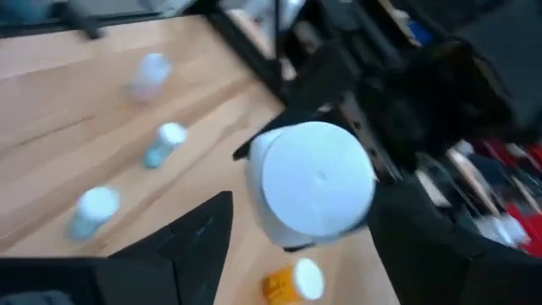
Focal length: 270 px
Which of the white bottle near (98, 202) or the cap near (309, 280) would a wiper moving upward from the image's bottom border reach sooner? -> The cap.
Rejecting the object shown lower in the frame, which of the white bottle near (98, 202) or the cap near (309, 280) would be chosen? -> The white bottle.
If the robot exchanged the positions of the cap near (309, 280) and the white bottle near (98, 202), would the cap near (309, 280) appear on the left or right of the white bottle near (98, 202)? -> Left.
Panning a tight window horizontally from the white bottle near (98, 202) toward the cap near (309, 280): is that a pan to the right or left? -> Right.
